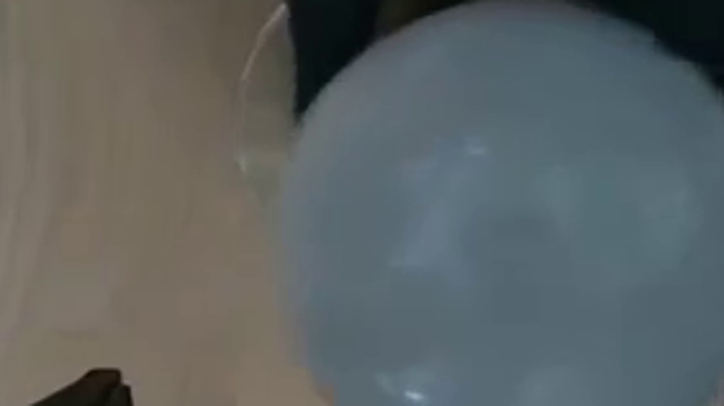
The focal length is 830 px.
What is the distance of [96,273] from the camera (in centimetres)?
24.9

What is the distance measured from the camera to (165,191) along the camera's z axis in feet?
0.791

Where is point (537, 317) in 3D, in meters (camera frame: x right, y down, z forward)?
(0.020, 0.013, 0.096)

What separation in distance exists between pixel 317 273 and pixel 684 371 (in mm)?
45

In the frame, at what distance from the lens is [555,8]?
0.098m

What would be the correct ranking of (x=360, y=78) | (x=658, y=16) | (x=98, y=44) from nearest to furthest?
(x=658, y=16) < (x=360, y=78) < (x=98, y=44)

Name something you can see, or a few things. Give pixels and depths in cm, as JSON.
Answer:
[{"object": "pale globe", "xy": [517, 242], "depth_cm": 9.5}]

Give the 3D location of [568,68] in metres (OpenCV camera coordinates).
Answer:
(0.023, -0.015, 0.095)

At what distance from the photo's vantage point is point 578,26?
97 mm

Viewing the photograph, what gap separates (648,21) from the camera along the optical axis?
0.277 feet

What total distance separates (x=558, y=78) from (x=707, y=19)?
0.057ft

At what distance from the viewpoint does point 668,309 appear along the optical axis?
0.313 ft

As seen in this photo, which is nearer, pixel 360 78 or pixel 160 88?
pixel 360 78

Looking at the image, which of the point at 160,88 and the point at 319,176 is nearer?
the point at 319,176

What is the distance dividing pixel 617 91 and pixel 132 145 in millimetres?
170

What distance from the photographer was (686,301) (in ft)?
0.313

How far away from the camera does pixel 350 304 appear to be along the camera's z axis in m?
0.099

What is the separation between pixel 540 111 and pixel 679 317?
29 mm
